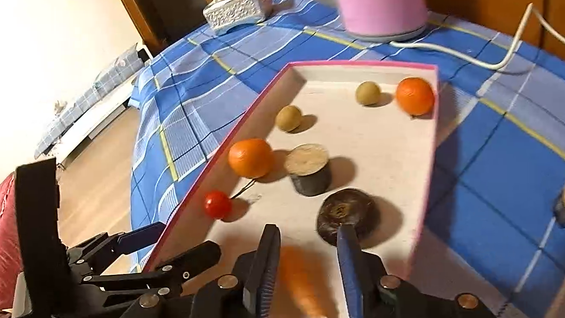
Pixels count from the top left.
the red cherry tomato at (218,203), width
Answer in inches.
I'd estimate 1.0 in.
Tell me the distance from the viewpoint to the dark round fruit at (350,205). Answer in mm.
174 mm, roughly.
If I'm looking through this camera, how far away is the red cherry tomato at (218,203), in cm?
Approximately 21.3 cm.
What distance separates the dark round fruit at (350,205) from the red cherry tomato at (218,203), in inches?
roughly 4.5 in
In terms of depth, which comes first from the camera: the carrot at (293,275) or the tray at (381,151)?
The carrot.
